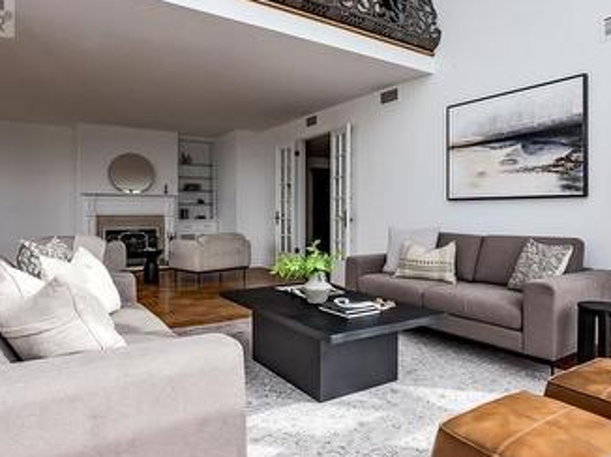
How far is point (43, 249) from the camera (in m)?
2.442
